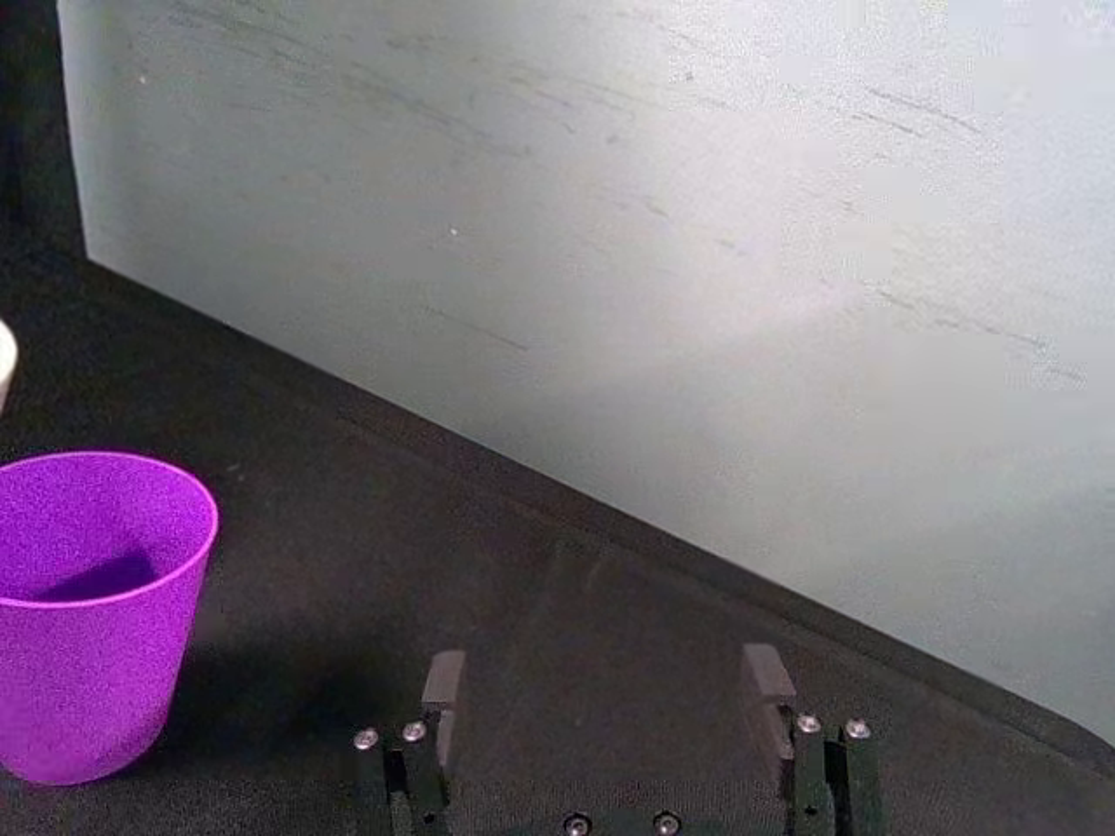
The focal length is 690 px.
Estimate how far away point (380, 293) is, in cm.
76.9
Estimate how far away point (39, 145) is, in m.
0.720
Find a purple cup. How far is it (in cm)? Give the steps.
Position in the image: (107, 532)
Endpoints: (108, 453), (108, 774)
Apparent size = 774 - 453 = 321 px
Actual size ≈ 10.1 cm
Distance = focal length · actual size / apparent size = 690 · 10.1 / 321 = 21.7 cm
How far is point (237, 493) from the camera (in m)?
0.340
